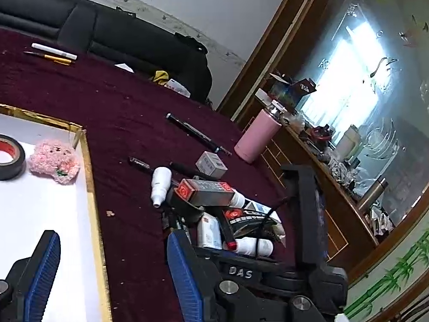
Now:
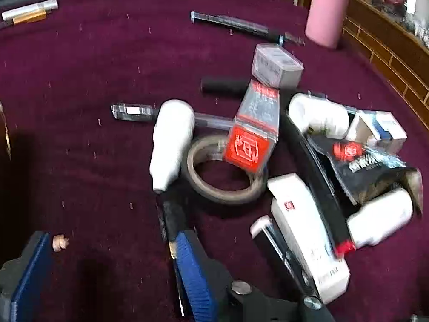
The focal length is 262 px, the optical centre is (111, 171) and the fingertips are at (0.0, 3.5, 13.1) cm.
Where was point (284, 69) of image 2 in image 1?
[216, 167]
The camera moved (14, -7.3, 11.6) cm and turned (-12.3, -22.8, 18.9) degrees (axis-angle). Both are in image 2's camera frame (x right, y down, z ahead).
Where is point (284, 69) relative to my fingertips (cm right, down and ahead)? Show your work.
Match in image 1: (216, 167)
Lens distortion: too large to triangulate
Estimated depth: about 20.1 cm
Right of the camera: about 16.9 cm
Down from the camera: about -10.0 cm
From the fingertips = (right, down, depth) - fingertips = (16.9, -10.0, 20.1) - (0.0, 3.5, 13.1) = (16.9, -13.5, 7.0) cm
Between the fingers? no
